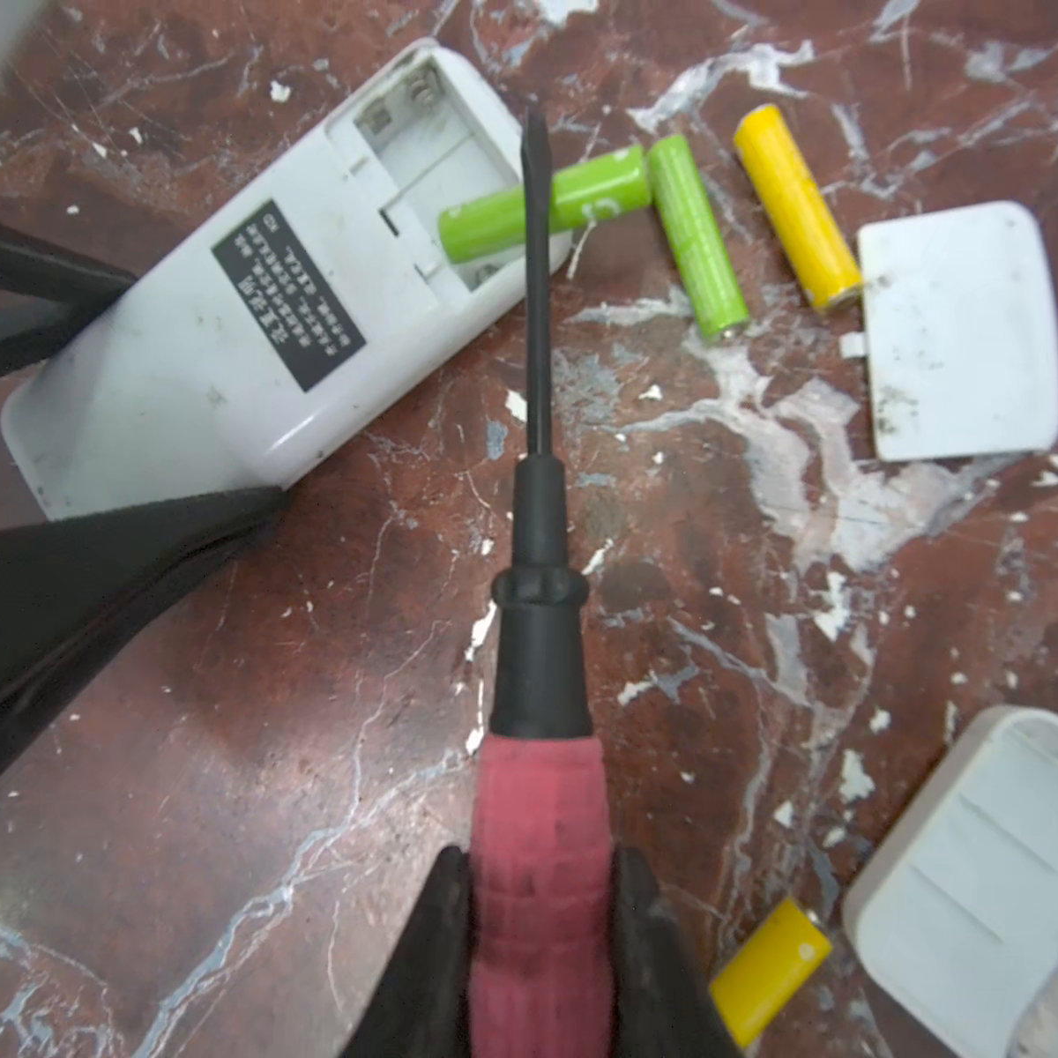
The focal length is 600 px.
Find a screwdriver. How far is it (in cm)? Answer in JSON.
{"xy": [539, 994], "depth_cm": 7.4}
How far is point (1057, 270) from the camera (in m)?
0.125
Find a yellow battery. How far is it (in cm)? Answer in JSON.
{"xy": [827, 270], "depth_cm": 12.4}
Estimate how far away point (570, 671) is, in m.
0.091
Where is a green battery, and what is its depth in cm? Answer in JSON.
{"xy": [680, 196], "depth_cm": 12.9}
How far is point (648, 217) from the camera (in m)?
0.140
